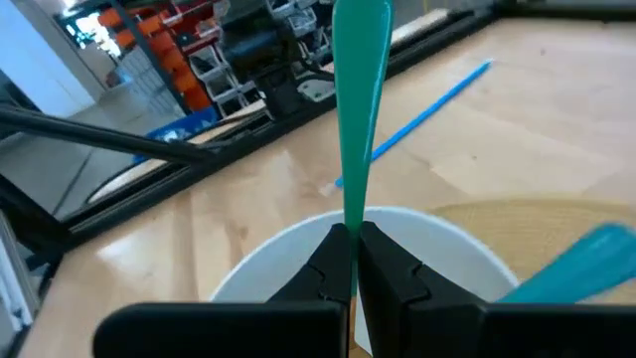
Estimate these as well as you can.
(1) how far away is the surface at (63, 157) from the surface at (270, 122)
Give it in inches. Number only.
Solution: 166.8
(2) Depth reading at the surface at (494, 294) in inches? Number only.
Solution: 4.8
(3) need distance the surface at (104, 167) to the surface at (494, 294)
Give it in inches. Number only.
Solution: 136.5
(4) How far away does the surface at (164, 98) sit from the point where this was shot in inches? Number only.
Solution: 87.8
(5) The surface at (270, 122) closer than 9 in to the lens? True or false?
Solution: false
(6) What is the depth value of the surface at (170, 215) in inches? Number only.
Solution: 15.6
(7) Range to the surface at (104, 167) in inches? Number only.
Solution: 114.8
